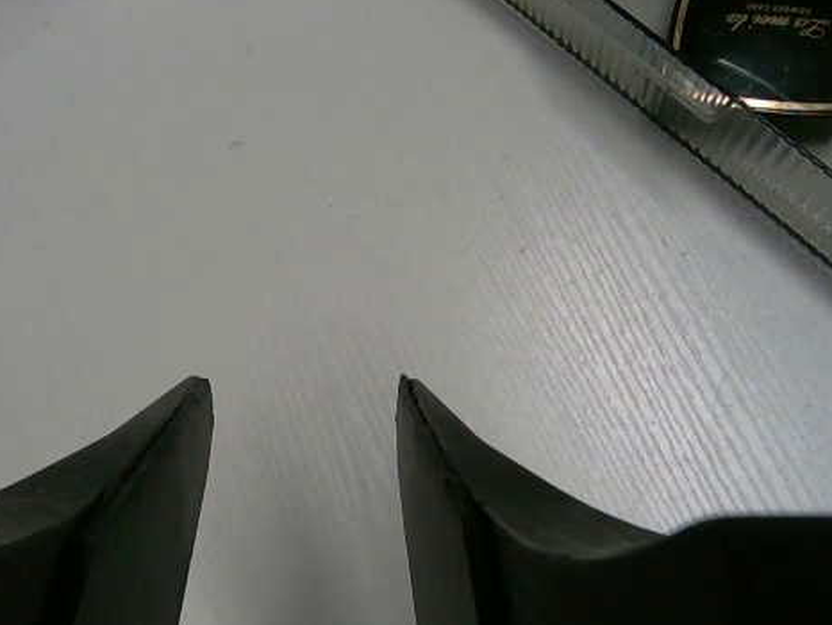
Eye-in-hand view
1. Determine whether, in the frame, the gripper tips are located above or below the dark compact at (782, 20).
below
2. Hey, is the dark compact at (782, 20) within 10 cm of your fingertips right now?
nope
